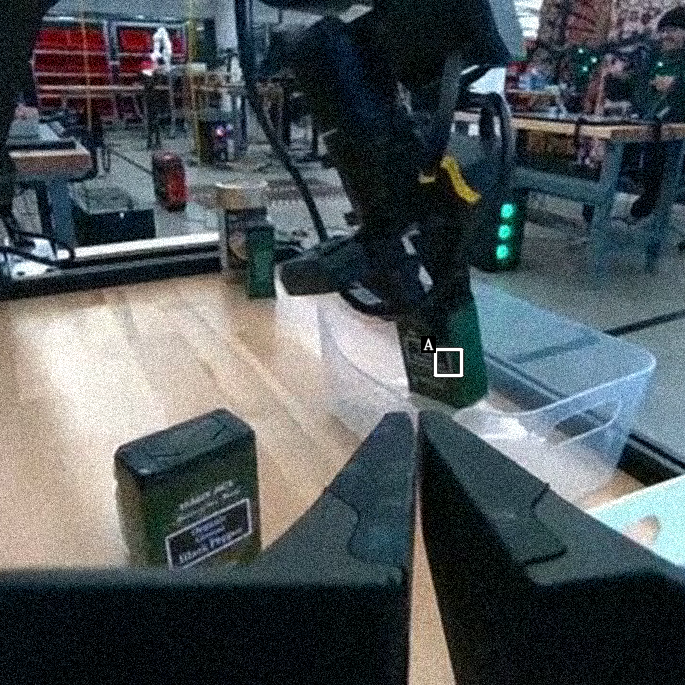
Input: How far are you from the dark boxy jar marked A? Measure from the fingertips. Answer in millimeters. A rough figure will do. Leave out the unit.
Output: 335
